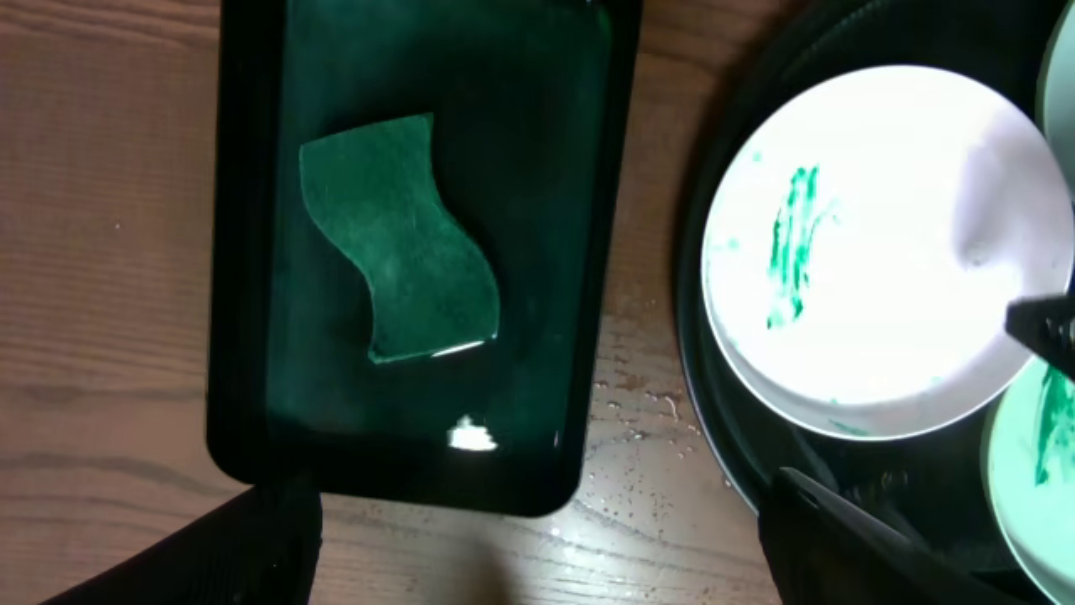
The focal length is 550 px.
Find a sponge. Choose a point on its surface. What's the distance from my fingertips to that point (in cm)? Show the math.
Where the fingertips would meet: at (535, 496), depth ≈ 9.5 cm
Sponge: at (403, 236), depth ≈ 26.9 cm
Forward = object depth − fingertip depth = 26.9 − 9.5 = 17.4 cm
Right of the fingertips ≈ -6.7 cm
Down from the fingertips ≈ -6.7 cm
Straight-line distance = √(forward² + right² + down²) = √(17.4² + (-6.7)² + (-6.7)²) = 19.8 cm
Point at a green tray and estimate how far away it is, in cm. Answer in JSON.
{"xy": [578, 252], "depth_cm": 29.6}
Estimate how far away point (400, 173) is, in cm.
26.3
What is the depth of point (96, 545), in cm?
31.7
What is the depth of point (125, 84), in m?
0.285
